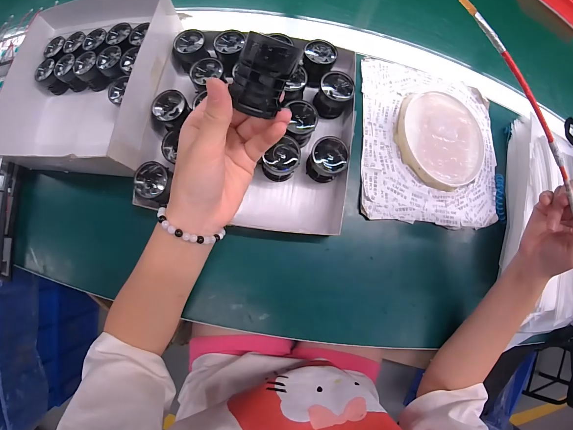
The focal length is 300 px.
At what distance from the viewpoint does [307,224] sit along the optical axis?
1.004 ft

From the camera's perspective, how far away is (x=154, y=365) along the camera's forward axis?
0.819 ft

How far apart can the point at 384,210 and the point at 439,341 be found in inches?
7.09

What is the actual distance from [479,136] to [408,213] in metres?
0.151

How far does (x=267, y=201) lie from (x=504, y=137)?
1.149 ft

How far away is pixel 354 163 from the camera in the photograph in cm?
32.2

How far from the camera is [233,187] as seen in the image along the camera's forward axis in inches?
8.55

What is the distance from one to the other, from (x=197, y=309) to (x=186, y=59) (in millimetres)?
270

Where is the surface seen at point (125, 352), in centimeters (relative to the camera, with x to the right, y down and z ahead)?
(-15.1, 13.0, 23.3)

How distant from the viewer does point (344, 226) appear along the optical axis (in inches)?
12.47

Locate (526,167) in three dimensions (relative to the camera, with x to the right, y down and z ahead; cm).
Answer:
(30.5, -6.2, 28.8)

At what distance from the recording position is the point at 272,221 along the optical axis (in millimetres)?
302

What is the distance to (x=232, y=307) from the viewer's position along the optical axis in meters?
0.302

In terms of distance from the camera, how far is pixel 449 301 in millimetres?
320

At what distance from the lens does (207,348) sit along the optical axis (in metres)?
0.478

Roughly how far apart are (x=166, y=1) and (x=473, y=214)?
0.432m

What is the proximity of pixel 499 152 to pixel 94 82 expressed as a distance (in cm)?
54.0

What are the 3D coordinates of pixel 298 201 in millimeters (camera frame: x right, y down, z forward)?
(12, -14, 310)
